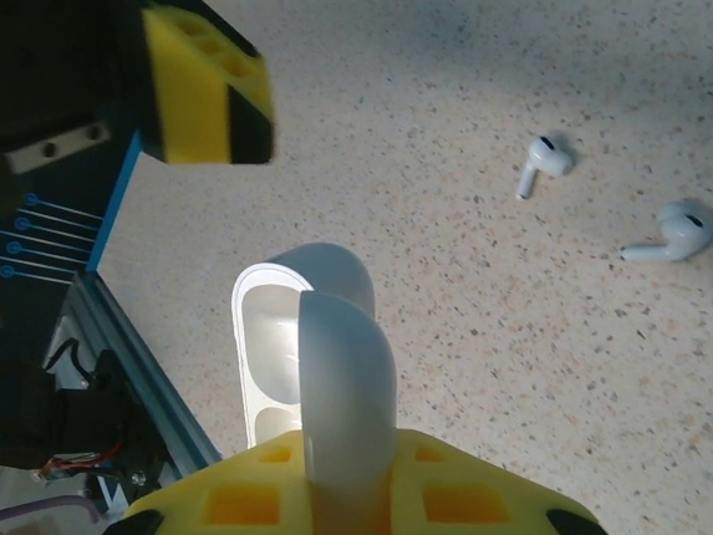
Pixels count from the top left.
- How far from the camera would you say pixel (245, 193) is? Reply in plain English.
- Pixel (245, 193) is at a depth of 44.1 cm.
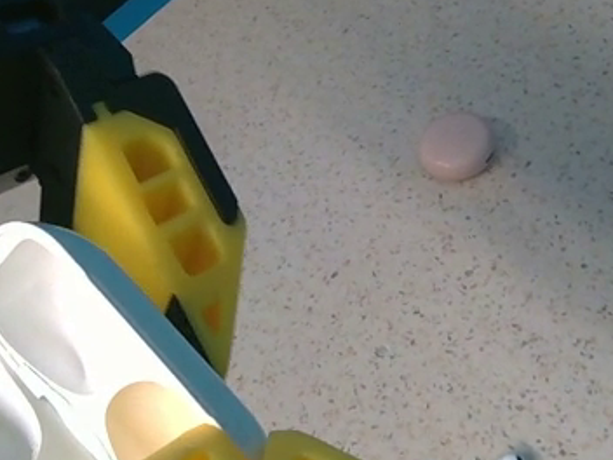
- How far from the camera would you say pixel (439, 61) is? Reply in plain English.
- Pixel (439, 61) is at a depth of 52.1 cm.
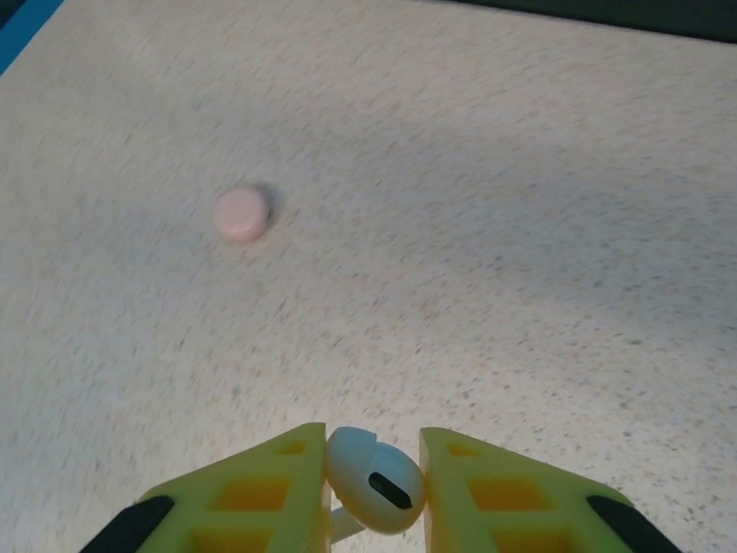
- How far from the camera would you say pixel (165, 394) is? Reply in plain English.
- Pixel (165, 394) is at a depth of 34.4 cm.
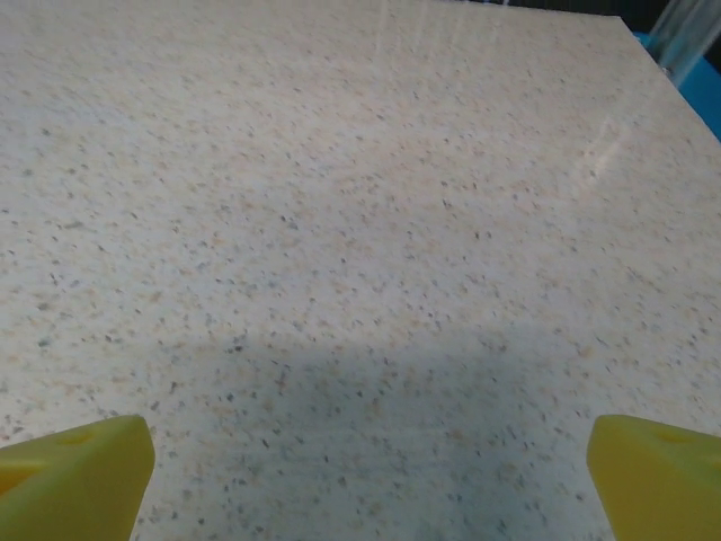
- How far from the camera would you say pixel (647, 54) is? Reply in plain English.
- Pixel (647, 54) is at a depth of 37.5 cm.
